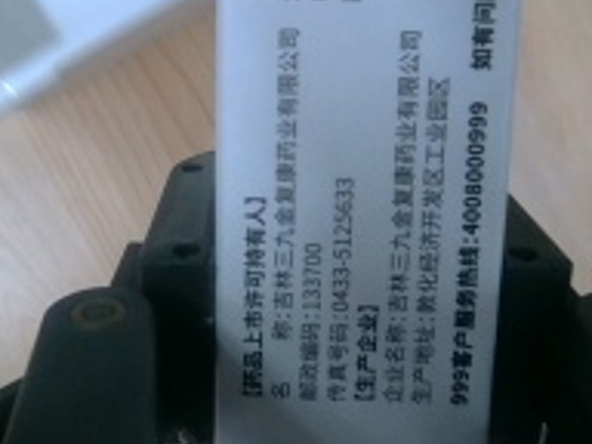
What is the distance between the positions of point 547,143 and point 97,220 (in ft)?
0.779

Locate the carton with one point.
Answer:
(377, 38)

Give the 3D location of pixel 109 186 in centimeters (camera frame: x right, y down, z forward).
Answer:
(-9.2, -1.8, 32.4)

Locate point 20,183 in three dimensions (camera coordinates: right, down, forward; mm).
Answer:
(-133, -19, 316)

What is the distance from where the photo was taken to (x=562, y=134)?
36.3cm

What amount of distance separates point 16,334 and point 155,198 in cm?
9.5

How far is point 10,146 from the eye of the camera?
12.31 inches

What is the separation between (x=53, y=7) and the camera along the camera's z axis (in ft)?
1.009

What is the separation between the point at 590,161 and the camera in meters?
0.368

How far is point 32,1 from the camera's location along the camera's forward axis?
305 mm

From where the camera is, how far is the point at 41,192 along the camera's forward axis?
0.319 metres

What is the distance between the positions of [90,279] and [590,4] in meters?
0.295

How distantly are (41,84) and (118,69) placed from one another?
0.037 meters

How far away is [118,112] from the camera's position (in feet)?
1.050

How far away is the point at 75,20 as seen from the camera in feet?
1.018
